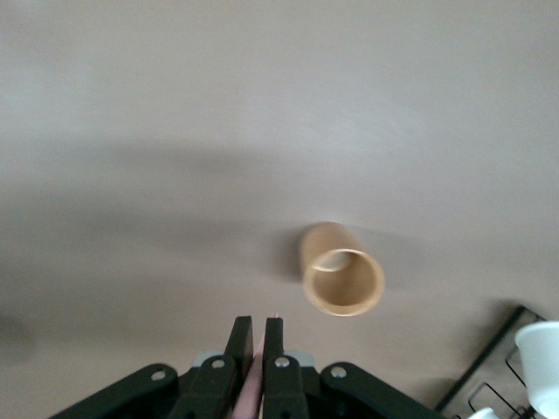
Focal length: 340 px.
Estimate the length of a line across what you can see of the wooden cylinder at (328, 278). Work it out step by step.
True span ≈ 8.0 cm
Opposite edges: (307, 298), (362, 248)
Span in pixels = √((362 − 307)² + (298 − 248)²) = 74 px
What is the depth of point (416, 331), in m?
0.514
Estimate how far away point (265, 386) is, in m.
0.100
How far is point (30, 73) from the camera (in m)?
0.440
